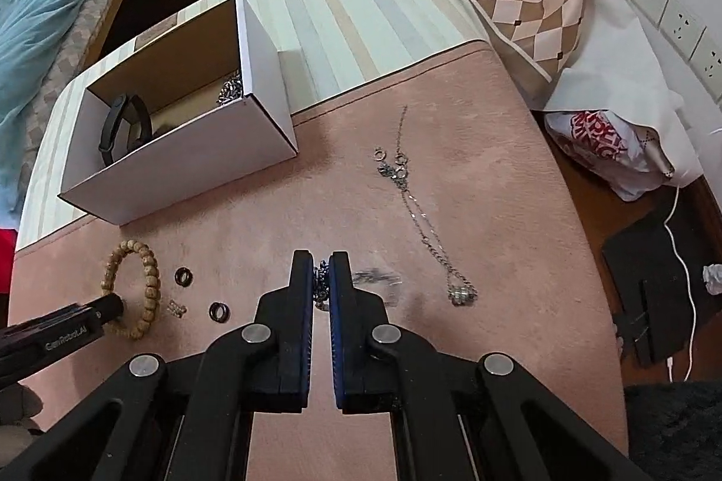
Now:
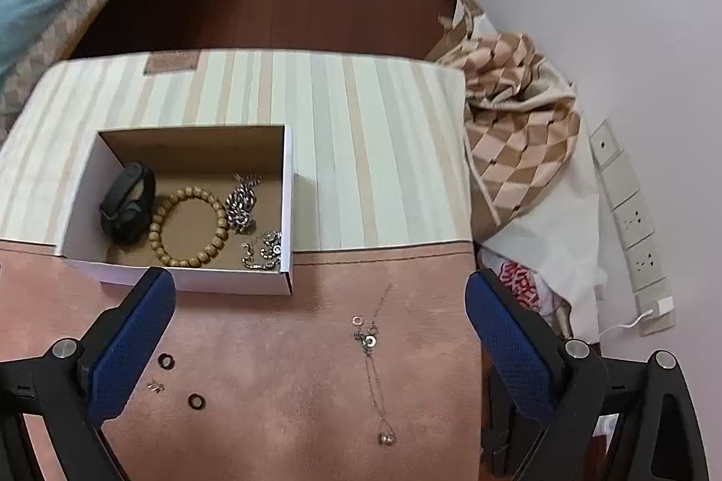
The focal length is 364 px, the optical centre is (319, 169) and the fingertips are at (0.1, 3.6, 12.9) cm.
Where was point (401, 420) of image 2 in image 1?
[473, 262]
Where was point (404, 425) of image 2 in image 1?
[481, 269]
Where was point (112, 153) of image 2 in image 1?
[101, 101]
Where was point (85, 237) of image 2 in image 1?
[87, 170]
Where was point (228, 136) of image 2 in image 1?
[192, 33]
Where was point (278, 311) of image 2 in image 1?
[287, 177]
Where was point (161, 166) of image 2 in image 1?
[154, 102]
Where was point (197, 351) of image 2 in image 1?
[211, 250]
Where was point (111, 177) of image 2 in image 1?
[103, 119]
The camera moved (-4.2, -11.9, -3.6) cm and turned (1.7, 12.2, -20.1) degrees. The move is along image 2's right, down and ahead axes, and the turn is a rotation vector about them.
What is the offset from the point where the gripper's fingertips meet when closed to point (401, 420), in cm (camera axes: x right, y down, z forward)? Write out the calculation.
Same point in image 1: (473, 262)
Lens distortion: too large to triangulate
Depth by eye ≈ 22.7 cm
Right of the camera ≈ 6.3 cm
Down from the camera ≈ 19.4 cm
From the fingertips = (right, down, depth) − fingertips = (6.3, 19.4, 22.7) − (0.1, 3.6, 12.9) = (6.2, 15.8, 9.8) cm
Between the fingers? no
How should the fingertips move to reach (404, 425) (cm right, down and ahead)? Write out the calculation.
Same point in image 1: (481, 269)
Lens distortion: too large to triangulate
Depth by eye ≈ 22.5 cm
Right of the camera ≈ 6.6 cm
Down from the camera ≈ 19.9 cm
From the fingertips = (right, down, depth) − fingertips = (6.6, 19.9, 22.5) − (0.1, 3.6, 12.9) = (6.5, 16.3, 9.6) cm
Between the fingers? no
